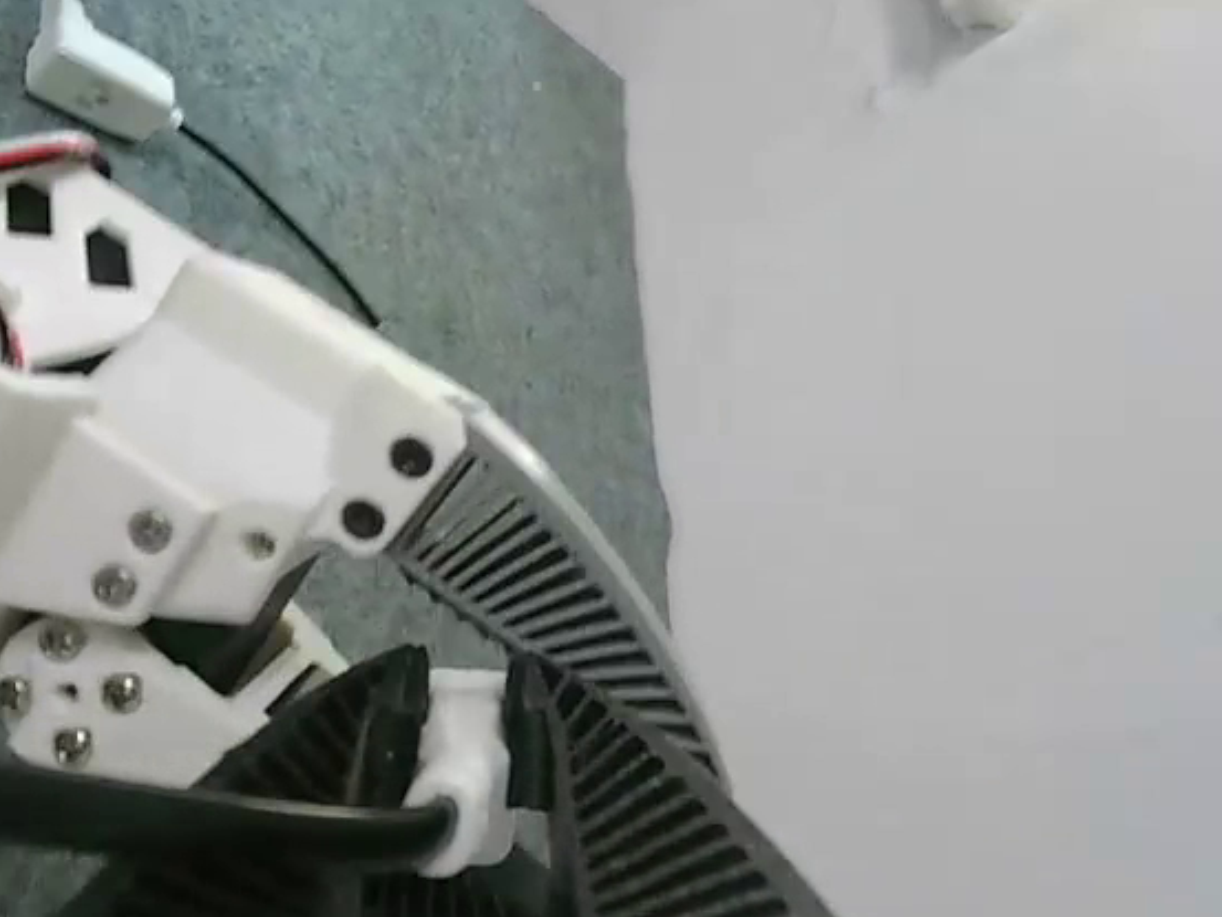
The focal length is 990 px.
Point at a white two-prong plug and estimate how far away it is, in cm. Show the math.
Position in the image: (462, 765)
Edges: (417, 774), (509, 769)
Size in pixels = √((509 - 417)² + (774 - 769)²) = 92 px
Actual size ≈ 1.1 cm
Depth = focal length · actual size / size in pixels = 990 · 1.1 / 92 = 11.8 cm
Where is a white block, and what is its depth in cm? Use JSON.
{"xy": [96, 69], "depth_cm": 37.9}
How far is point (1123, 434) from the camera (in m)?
0.48
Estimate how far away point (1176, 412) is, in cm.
46.4
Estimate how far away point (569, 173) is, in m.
0.67
